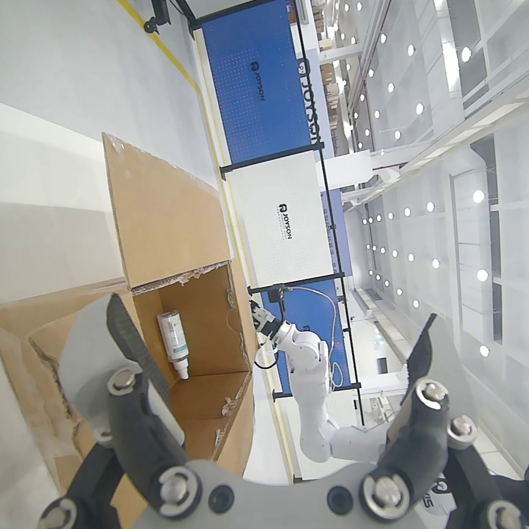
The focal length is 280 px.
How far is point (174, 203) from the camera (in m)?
0.292
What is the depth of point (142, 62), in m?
1.788
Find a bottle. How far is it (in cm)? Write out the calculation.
Pixel: (169, 321)
Endpoints: (167, 312), (184, 379)
Size in the image = √((184 − 167)² + (379 − 312)²) = 69 px
Actual size ≈ 13.6 cm
Distance = focal length × actual size ÷ size in the image = 280 × 13.6 ÷ 69 = 55.2 cm
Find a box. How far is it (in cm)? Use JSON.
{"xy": [177, 264], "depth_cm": 27.4}
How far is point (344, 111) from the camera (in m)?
6.981
